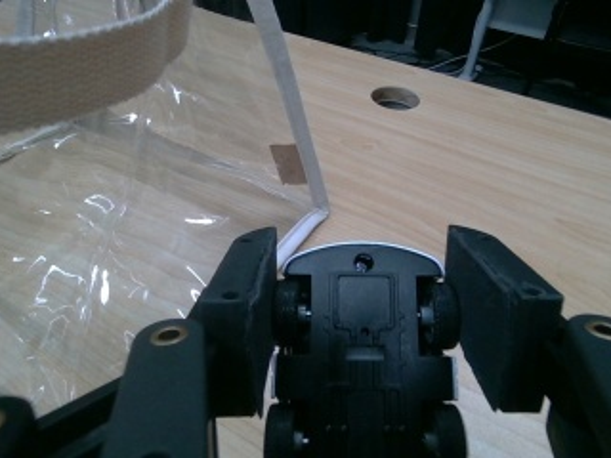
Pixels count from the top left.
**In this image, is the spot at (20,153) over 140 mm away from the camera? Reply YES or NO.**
YES.

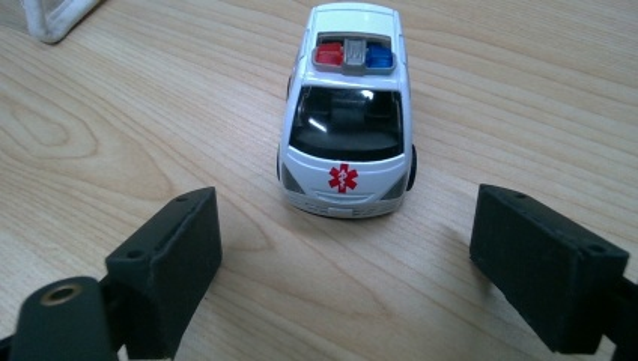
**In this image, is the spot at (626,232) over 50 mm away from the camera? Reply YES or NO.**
YES.

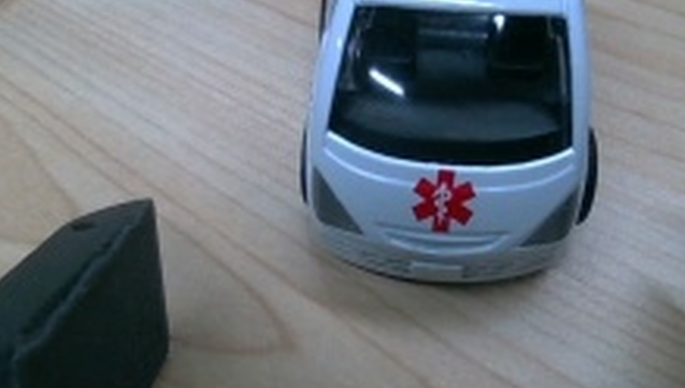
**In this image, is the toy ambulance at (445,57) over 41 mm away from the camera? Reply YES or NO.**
YES.

